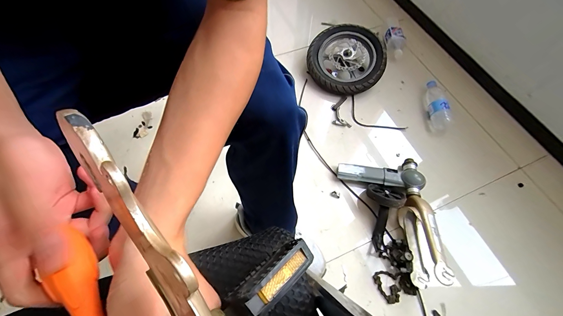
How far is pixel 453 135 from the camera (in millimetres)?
1064

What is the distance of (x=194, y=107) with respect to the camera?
0.213 meters

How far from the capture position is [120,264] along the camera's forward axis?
0.574 feet

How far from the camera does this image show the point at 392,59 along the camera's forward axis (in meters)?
0.977

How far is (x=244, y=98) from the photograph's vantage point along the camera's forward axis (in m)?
0.240

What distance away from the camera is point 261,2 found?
241mm

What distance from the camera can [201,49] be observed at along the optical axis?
9.11 inches

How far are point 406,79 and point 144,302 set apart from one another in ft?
3.522

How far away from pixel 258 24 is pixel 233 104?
8.2 centimetres

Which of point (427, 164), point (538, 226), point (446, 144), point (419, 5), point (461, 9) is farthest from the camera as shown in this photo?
point (427, 164)

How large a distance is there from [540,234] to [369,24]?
1019 millimetres

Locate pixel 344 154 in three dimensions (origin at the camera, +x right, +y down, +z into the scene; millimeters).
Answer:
(211, -11, 841)

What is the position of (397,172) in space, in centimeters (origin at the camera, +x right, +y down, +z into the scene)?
(36.1, 4.4, 77.9)

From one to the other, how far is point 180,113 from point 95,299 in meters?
0.154

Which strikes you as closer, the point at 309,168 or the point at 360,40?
the point at 309,168

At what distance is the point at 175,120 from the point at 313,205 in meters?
0.621

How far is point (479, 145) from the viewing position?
0.971 meters

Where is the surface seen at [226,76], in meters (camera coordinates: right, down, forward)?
(-0.049, -0.073, 0.225)

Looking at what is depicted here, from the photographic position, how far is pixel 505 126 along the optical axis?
890 mm

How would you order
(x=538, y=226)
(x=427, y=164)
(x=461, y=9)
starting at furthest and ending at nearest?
(x=427, y=164)
(x=538, y=226)
(x=461, y=9)

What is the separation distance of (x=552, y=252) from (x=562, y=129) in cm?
40.3

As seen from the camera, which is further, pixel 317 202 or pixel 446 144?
pixel 446 144

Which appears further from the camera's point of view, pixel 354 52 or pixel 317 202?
pixel 354 52
